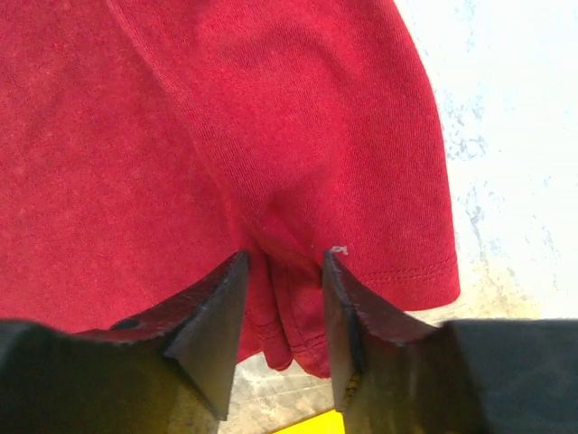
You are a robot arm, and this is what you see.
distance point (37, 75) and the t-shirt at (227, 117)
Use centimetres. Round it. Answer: That's roughly 7 centimetres.
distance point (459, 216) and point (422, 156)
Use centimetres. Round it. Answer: That's roughly 5 centimetres.
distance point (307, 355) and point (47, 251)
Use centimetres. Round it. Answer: That's roughly 12 centimetres.
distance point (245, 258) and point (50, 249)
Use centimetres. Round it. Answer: That's roughly 8 centimetres.
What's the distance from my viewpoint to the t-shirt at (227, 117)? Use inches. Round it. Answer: The depth is 5 inches.
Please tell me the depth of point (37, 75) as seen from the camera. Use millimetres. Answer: About 125 millimetres from the camera.
